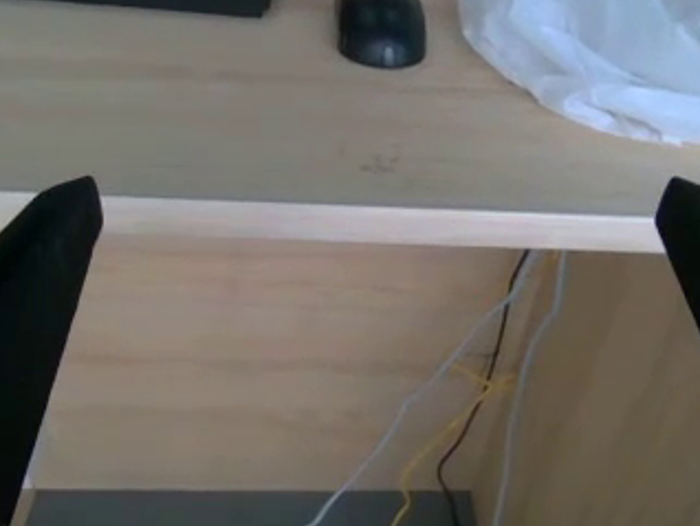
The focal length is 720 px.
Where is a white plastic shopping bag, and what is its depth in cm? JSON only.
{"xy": [692, 20], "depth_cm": 33.0}
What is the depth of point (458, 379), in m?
1.018
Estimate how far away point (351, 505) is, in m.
1.161
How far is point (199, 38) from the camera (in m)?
0.413
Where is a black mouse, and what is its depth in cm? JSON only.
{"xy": [379, 7], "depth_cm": 40.3}
